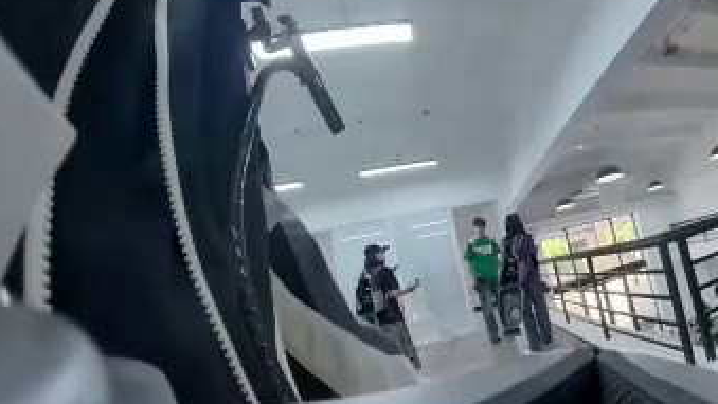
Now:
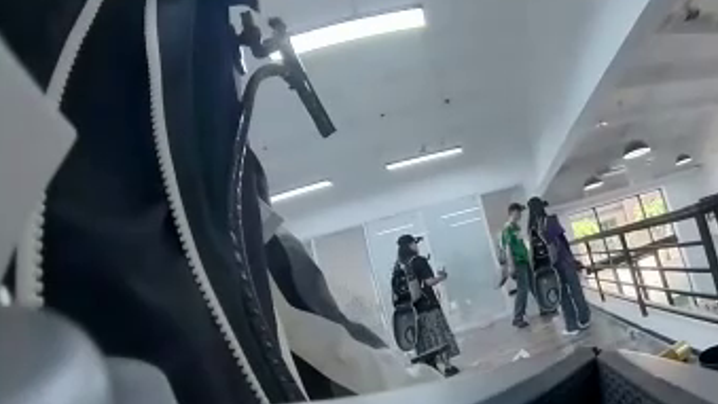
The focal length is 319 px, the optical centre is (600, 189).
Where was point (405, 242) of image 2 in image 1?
[372, 251]
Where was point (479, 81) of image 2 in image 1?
[460, 96]
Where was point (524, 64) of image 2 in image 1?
[505, 83]
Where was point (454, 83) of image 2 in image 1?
[434, 96]
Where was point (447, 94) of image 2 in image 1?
[427, 105]
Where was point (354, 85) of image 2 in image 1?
[335, 89]
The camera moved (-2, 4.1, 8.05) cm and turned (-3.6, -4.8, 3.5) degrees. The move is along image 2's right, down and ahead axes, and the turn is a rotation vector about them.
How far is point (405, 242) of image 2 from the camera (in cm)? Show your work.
In image 1: (372, 251)
Lens distortion: too large to triangulate
Depth ≈ 302.6 cm
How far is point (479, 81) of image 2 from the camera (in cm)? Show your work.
In image 1: (460, 96)
Lens distortion: too large to triangulate
Depth ≈ 431.8 cm
